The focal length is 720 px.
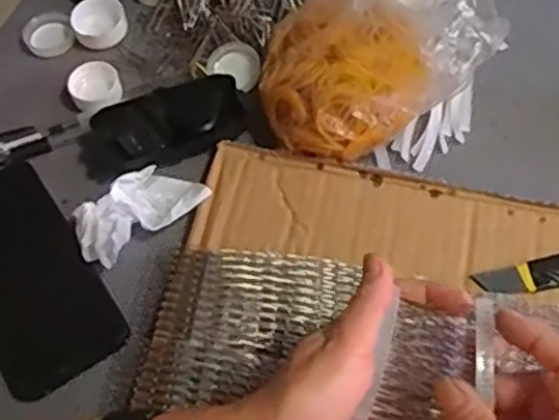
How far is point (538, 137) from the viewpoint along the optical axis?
536 mm

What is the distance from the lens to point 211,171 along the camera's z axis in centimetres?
50.8

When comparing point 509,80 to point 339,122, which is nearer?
point 339,122

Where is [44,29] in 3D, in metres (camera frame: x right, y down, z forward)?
(-0.197, -0.151, 0.589)

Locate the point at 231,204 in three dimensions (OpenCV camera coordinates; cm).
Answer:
(-3.3, -0.4, 49.3)

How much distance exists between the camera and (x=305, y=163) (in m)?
0.507

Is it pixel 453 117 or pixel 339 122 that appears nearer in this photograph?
pixel 339 122

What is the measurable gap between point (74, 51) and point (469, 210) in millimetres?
335

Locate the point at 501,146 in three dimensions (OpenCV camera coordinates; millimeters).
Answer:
(162, -47, 532)

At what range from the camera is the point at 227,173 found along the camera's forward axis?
50.4 cm

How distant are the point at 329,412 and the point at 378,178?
22.1 centimetres

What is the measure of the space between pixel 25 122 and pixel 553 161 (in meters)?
0.396

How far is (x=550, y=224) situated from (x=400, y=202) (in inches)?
3.85

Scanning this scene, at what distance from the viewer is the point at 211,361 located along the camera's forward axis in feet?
1.411

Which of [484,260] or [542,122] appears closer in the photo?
[484,260]

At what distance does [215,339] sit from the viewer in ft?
1.433

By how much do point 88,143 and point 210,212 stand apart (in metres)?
0.115

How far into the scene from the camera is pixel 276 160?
50.7 centimetres

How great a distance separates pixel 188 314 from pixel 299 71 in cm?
18.7

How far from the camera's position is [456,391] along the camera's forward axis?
0.321 meters

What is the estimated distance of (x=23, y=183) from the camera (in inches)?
20.48
